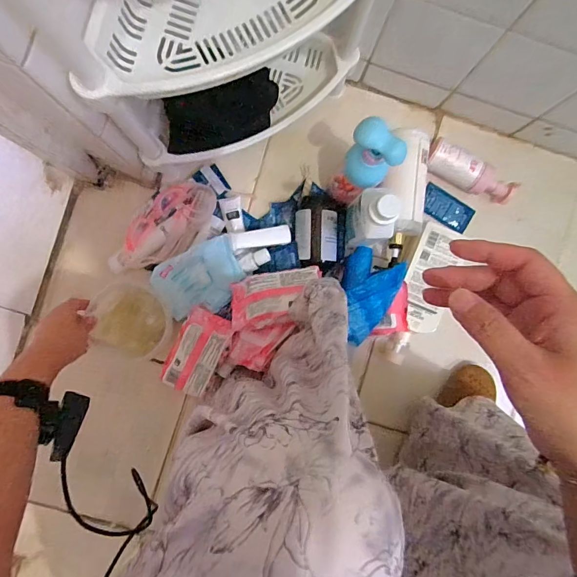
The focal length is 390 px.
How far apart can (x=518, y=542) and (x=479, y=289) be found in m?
0.262

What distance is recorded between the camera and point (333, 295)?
546 millimetres

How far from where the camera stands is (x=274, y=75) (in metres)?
0.675

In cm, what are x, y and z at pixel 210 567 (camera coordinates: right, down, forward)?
(-4.3, 15.2, 21.3)

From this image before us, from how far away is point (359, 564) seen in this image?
0.203 metres

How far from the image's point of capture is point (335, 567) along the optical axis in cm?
19.8

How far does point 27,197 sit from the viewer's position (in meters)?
0.703

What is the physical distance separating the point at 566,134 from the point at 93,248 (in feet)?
2.948

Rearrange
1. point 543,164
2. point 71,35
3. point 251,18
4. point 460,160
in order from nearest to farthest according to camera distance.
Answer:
point 71,35 < point 251,18 < point 460,160 < point 543,164

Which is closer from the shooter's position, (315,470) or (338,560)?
(338,560)

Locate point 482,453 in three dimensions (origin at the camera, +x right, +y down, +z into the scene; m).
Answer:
(0.263, 0.224, 0.529)

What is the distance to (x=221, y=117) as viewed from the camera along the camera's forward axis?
618mm

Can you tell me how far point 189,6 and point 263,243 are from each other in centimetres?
34.9

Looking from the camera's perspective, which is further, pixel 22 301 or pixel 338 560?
pixel 22 301

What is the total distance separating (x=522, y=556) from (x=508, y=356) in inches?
9.84

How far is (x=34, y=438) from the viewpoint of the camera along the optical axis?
1.303 ft

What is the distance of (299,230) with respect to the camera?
690 millimetres

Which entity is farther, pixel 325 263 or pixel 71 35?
pixel 325 263

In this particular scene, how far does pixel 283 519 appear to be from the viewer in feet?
0.683

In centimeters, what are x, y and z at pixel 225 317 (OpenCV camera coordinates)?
(-11.0, 5.0, 68.5)

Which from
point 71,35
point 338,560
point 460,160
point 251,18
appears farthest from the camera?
point 460,160

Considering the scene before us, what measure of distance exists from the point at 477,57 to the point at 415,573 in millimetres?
710

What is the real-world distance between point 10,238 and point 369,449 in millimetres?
744
